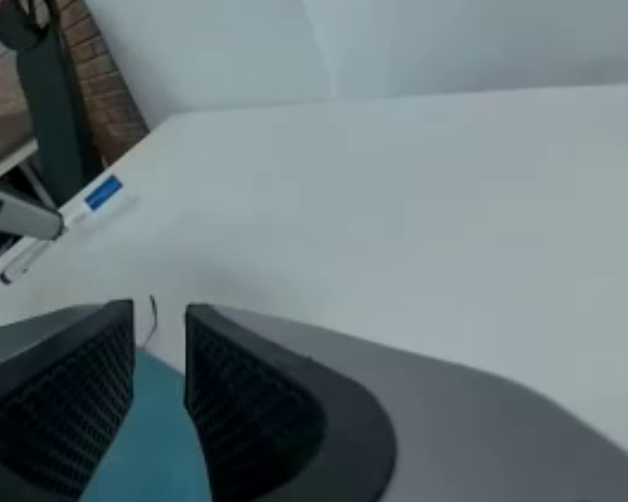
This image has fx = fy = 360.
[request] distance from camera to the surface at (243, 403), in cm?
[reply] 9.4
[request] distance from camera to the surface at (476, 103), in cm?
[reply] 31.8
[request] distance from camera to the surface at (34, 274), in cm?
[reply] 28.8
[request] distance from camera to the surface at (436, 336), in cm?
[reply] 20.0
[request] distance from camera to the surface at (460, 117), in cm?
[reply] 31.2
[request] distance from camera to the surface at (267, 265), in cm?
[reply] 25.9
